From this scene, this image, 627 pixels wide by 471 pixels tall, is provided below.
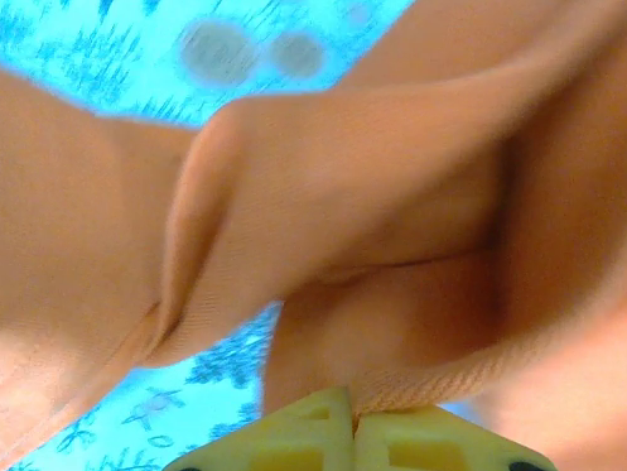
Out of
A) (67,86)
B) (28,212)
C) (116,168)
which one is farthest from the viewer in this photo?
(67,86)

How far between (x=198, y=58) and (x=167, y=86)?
0.071ft

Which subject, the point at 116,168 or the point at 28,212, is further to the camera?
the point at 116,168

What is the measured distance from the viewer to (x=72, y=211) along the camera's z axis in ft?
0.665

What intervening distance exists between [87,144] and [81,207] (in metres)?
0.029

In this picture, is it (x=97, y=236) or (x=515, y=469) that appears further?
(x=97, y=236)

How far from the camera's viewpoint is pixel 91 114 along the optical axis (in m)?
0.222

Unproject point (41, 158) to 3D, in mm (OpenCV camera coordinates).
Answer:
(-109, -31, 203)

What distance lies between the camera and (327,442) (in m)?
0.071

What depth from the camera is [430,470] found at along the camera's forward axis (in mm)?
72

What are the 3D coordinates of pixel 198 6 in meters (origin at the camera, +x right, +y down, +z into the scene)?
(-0.059, -0.117, 0.255)

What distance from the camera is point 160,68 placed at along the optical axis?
24.8cm

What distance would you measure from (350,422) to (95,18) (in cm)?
24.5

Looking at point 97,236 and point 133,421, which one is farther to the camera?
point 133,421

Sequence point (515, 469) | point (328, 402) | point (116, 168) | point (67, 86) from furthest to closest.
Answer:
point (67, 86)
point (116, 168)
point (328, 402)
point (515, 469)

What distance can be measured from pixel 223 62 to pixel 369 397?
213 mm

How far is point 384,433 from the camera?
0.236ft

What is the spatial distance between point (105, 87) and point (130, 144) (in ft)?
0.130

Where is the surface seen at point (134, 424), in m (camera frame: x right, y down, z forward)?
(-0.080, 0.085, 0.226)

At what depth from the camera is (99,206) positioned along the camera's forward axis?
0.207 m

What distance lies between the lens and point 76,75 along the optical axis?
241 millimetres

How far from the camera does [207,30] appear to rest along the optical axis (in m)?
0.254

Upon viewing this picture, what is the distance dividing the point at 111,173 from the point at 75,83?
2.37 inches
